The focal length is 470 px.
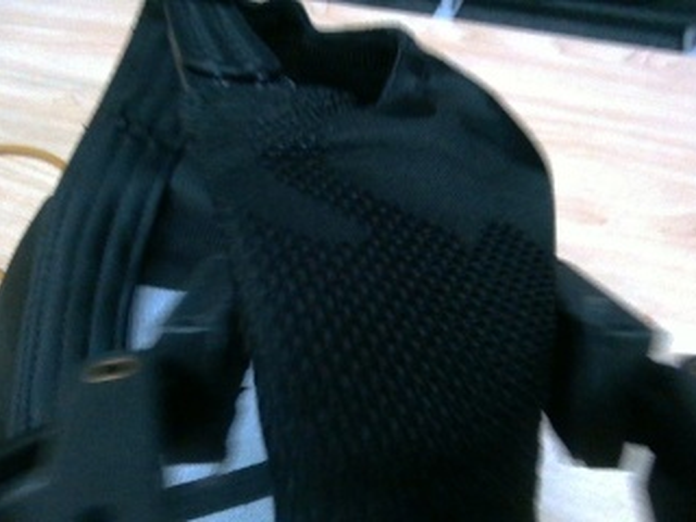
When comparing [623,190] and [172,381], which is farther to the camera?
[623,190]

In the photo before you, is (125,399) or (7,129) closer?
(125,399)

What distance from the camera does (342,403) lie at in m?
0.068

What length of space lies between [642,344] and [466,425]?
0.101 ft

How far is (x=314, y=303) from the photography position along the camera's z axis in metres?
0.071

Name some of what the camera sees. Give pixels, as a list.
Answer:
- mesh crown (396, 294)

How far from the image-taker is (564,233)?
10.24 inches

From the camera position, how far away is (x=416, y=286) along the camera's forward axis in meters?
0.074

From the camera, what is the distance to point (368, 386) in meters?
0.068

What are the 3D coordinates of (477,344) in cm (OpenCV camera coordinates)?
(2.0, 1.3, 7.3)

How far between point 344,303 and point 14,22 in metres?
0.489

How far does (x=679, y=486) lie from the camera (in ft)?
0.207

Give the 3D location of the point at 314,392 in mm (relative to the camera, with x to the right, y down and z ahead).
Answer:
(-5, 19, 68)

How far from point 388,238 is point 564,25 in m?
1.861

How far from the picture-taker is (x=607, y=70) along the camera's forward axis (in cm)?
35.1

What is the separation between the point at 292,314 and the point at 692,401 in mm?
55

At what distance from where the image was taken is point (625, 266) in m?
0.247
